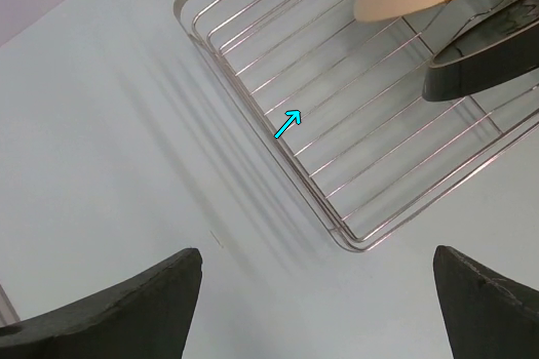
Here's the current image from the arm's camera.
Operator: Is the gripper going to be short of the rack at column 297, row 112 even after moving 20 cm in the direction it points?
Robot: yes
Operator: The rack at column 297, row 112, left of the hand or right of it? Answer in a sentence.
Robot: Horizontally, the rack at column 297, row 112 is offset from the gripper to the left.
